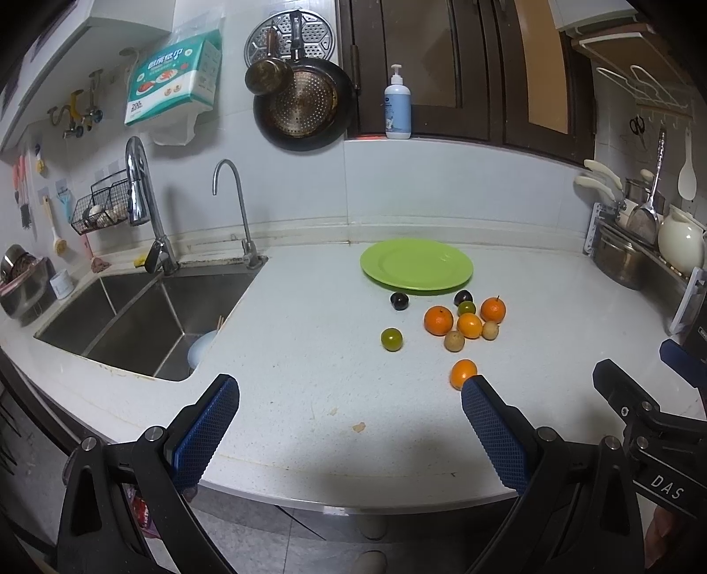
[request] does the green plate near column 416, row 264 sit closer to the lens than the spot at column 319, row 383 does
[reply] Nope
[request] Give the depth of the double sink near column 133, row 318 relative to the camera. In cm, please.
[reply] 49.7cm or so.
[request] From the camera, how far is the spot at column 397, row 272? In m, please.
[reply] It's 0.491m away.
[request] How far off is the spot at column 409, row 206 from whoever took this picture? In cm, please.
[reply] About 58.7cm.
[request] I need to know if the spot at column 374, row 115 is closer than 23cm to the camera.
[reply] Nope
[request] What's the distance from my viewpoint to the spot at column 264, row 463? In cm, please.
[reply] I'd say 20.9cm.
